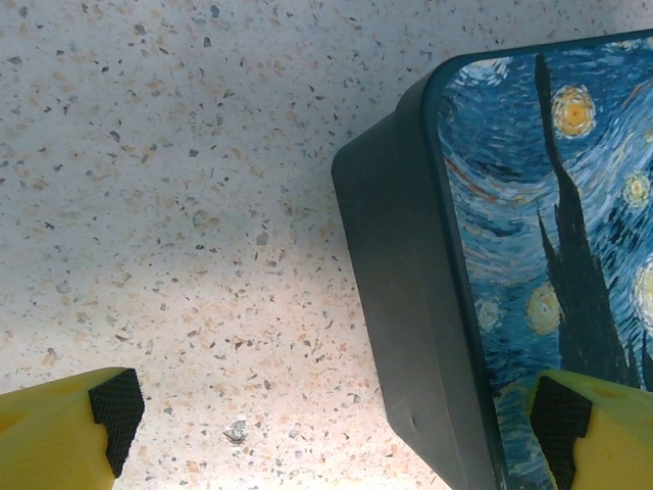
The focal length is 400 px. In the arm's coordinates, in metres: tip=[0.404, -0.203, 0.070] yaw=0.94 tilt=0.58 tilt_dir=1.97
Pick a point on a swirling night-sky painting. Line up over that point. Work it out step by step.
Swirling night-sky painting: at (563, 285)
Where the gripper would land: (282, 337)
Gap right in the picture ≈ 0.053 m
Gap up in the picture ≈ 0.025 m
Picture right, in the arm's axes = (cos(yaw), sin(yaw)) = (cos(0.94), sin(0.94)) = (0.590, 0.808)
Picture up, in the arm's axes = (-sin(yaw), cos(yaw)) = (-0.808, 0.590)
Move = gap right * picture right + gap up * picture up = 0.053 * (0.590, 0.808) + 0.025 * (-0.808, 0.590) = (0.011, 0.058) m
Goal = tip + move = (0.404, -0.203) + (0.011, 0.058) = (0.415, -0.145) m
Distance to move = sqrt(0.011^2 + 0.058^2) = 0.059 m
Lined up to begin with (within 0.02 m)? 0.059 >= 0.02, so no
